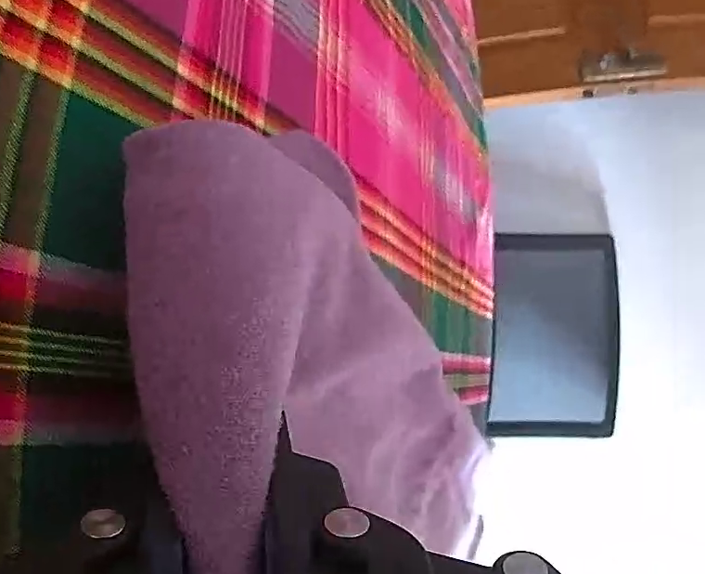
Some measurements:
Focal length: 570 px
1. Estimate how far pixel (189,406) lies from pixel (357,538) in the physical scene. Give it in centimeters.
Around 3.8 cm, point to point.
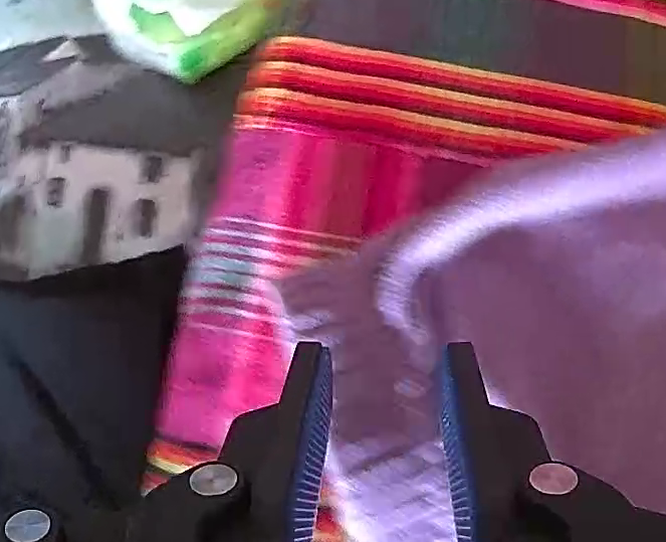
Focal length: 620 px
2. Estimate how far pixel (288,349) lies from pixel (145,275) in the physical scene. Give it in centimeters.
Around 13.4 cm, point to point.
